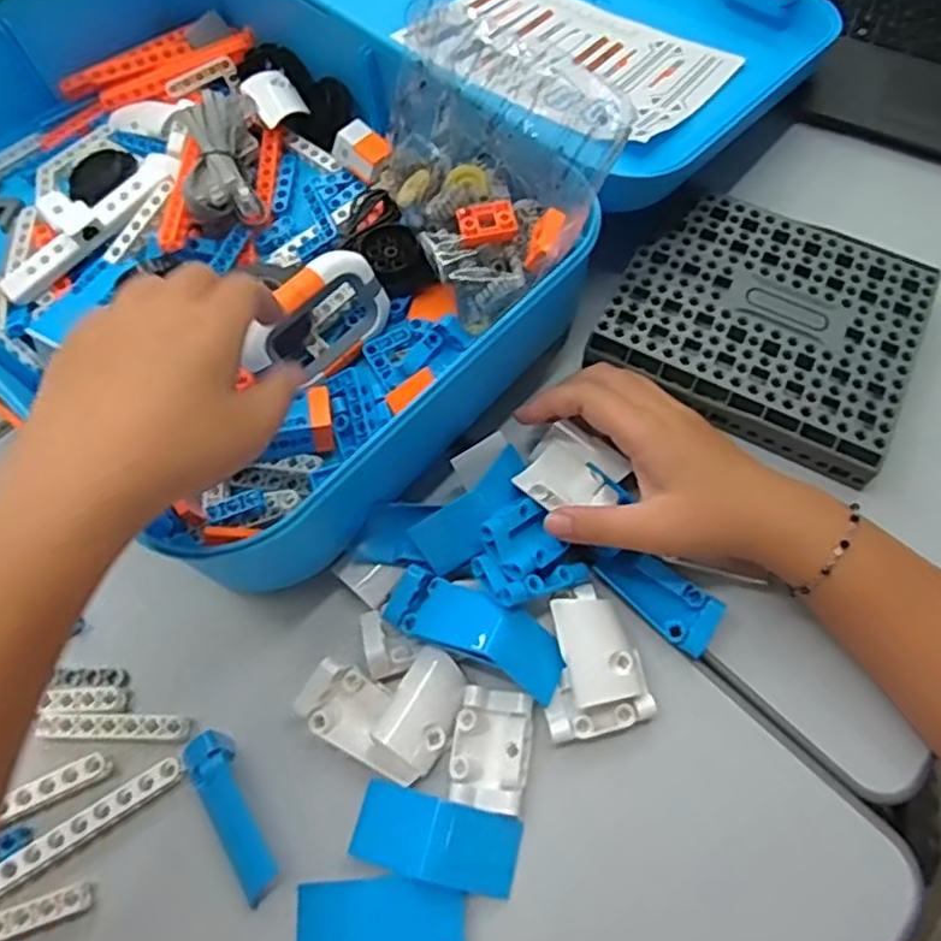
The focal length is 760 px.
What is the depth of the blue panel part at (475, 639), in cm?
35.8
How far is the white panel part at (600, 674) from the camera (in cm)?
36.5
